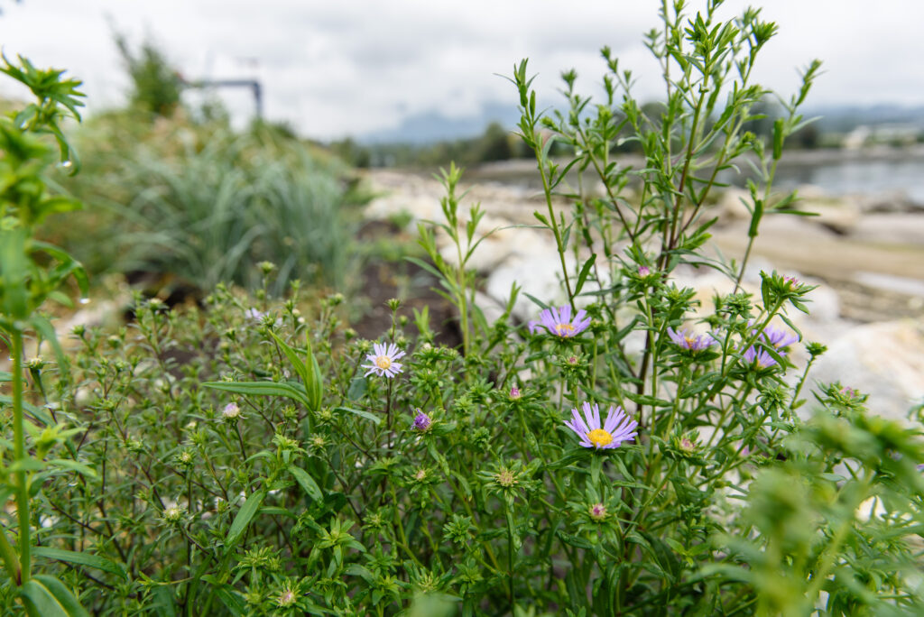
<question>Depth estimate for the narrow green leaf @ column 262, row 389, please.</question>
<answer>The distance between the camera and the narrow green leaf @ column 262, row 389 comes out to 30.1 centimetres.</answer>
<question>Please estimate the real-world length of the purple aster flower @ column 603, row 431, taking its longest visible dimension.</question>
<answer>Measured along its longest side, the purple aster flower @ column 603, row 431 is about 3.9 centimetres.</answer>
